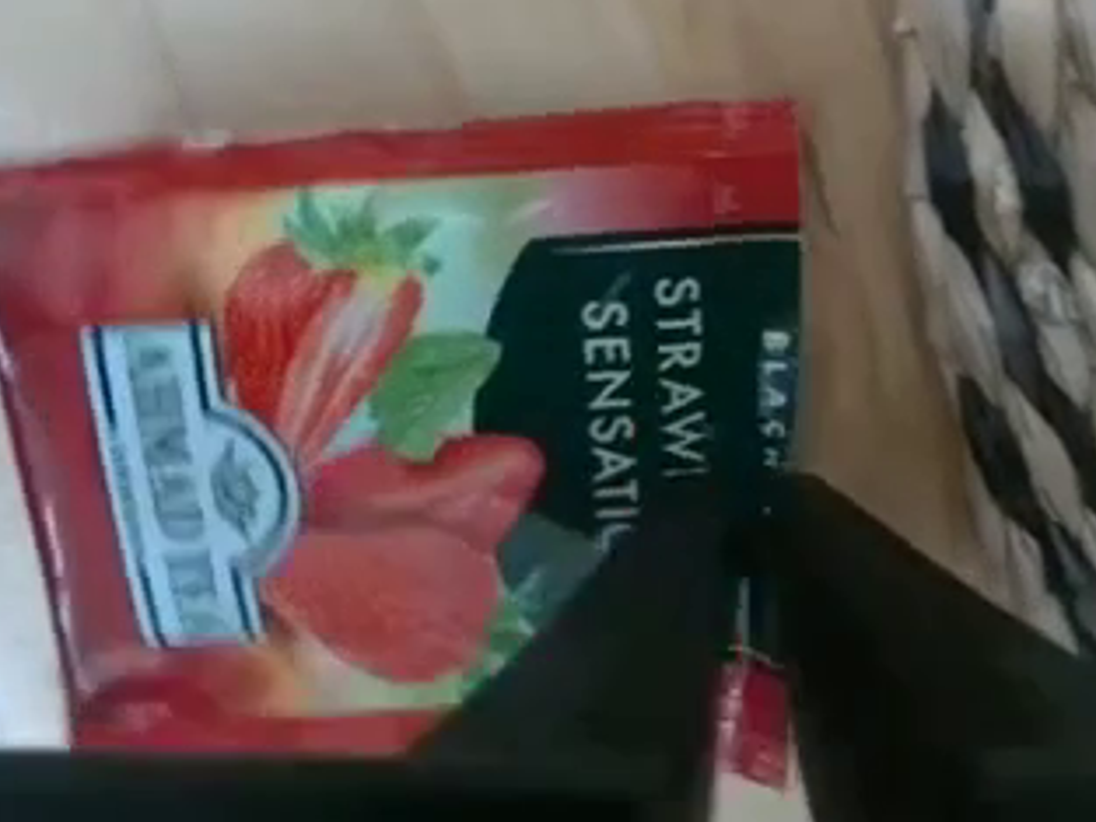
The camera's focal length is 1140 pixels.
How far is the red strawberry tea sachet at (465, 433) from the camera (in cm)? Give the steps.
Actual size ≈ 6.2 cm
Opposite edges: (21, 469), (789, 408)
Size in the image = √((789 - 21)² + (469 - 408)²) = 770 px
Distance = focal length × actual size / size in the image = 1140 × 6.2 / 770 = 9.2 cm
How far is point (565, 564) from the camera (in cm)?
9.2
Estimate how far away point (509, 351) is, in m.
0.087
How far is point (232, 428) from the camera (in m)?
0.090
